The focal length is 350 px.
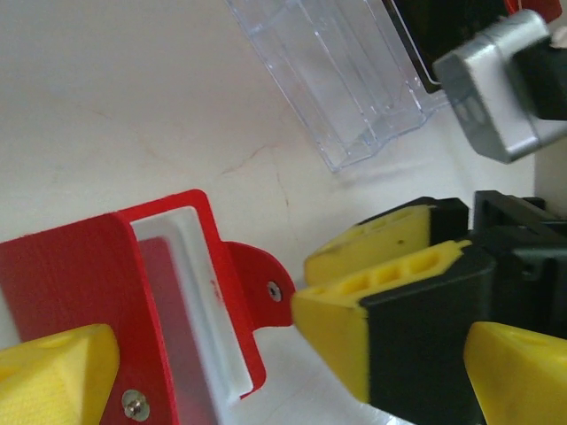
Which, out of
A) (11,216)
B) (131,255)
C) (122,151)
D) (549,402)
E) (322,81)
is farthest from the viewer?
(322,81)

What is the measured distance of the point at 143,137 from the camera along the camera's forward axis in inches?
6.37

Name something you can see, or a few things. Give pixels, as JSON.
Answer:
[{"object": "clear tray", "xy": [341, 80]}]

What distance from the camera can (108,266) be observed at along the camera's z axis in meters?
0.093

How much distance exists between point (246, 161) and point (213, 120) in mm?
28

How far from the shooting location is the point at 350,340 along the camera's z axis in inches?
4.15

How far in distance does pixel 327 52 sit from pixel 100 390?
0.226 m

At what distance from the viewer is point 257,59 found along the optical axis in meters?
0.206

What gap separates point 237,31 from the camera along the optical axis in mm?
199

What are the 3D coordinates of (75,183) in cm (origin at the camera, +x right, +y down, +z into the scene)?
(-8.6, -1.2, 14.3)

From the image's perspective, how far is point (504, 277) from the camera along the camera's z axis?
0.097 meters

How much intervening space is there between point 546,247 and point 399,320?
45mm

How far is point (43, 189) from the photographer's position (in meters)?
0.137

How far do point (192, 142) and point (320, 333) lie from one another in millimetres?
112

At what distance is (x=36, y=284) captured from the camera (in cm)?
11.1

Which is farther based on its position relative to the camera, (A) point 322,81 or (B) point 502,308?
(A) point 322,81

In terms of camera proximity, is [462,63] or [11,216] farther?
[11,216]

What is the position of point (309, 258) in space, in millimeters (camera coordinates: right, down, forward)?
(12, 22, 168)
